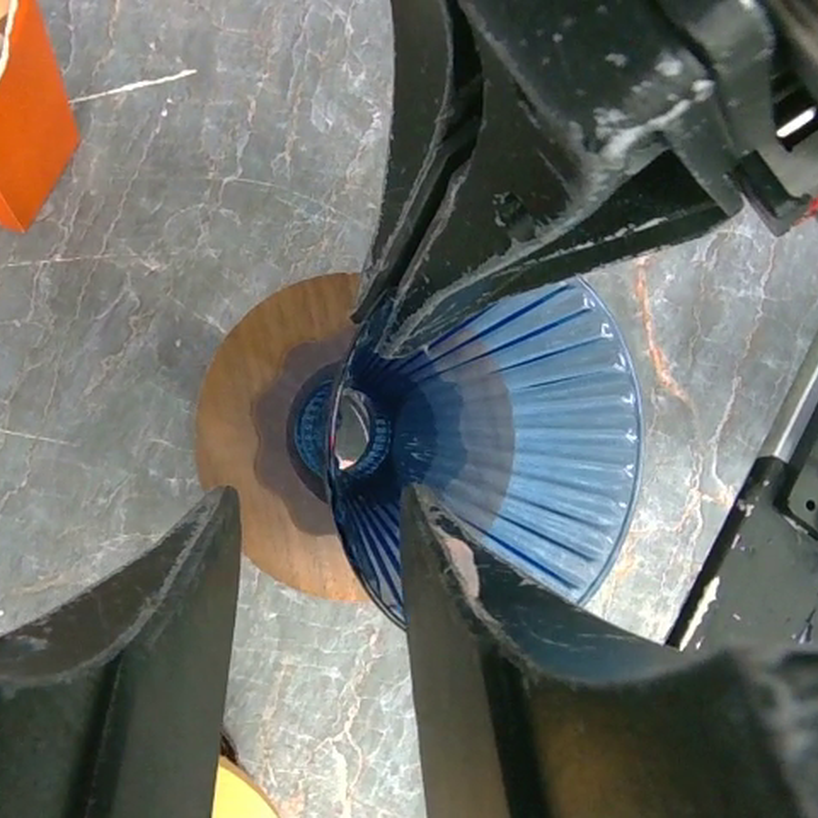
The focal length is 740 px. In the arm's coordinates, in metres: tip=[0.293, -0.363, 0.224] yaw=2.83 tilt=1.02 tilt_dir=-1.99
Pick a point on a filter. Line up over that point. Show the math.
Filter: at (493, 418)
Going straight down, the gripper lands at: (280, 504)
Gap right in the image ≈ 0.057 m
Gap up in the image ≈ 0.023 m
Image right, in the arm's axes = (cos(yaw), sin(yaw)) = (cos(2.83), sin(2.83)) = (-0.952, 0.307)
Image up, in the arm's axes = (-sin(yaw), cos(yaw)) = (-0.307, -0.952)
Move = gap right · image right + gap up · image up = 0.057 · (-0.952, 0.307) + 0.023 · (-0.307, -0.952) = (-0.061, -0.004) m
Target = tip + move = (0.293, -0.363) + (-0.061, -0.004) = (0.232, -0.367) m
Distance to move = √((-0.061)² + (-0.004)²) = 0.061 m
Lined up before moving (within 0.02 m)? 0.061 ≥ 0.02, so no
